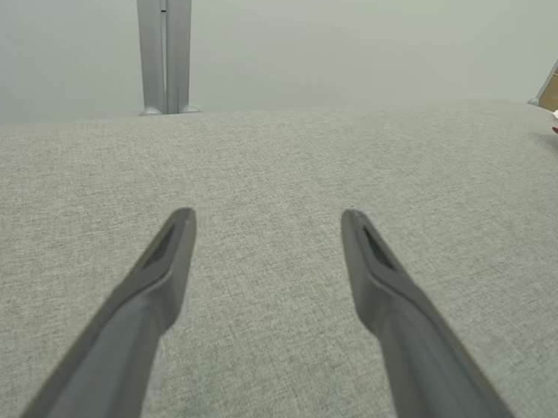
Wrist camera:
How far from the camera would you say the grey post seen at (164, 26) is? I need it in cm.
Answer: 53.1 cm.
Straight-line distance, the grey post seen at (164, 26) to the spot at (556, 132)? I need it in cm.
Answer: That's roughly 53.5 cm.
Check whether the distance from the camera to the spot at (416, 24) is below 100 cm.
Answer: yes
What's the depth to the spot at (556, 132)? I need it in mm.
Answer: Its depth is about 426 mm.
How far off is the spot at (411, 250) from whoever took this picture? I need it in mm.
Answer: The depth is 213 mm.
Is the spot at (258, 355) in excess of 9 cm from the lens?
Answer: yes
